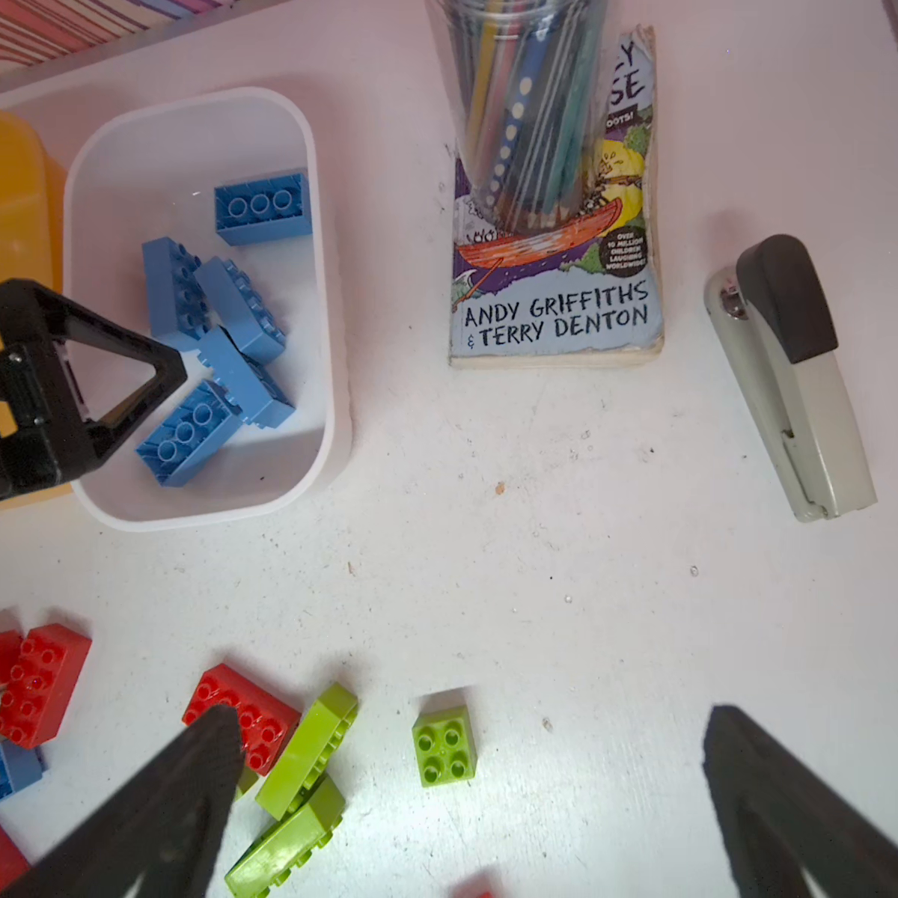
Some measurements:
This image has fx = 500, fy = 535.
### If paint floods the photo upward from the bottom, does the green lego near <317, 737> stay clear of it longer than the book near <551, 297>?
no

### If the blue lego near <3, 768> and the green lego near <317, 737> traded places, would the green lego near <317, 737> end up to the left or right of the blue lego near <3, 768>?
left

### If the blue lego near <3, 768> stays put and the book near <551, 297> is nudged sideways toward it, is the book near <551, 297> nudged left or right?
left

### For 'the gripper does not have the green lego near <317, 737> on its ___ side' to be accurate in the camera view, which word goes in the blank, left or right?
right

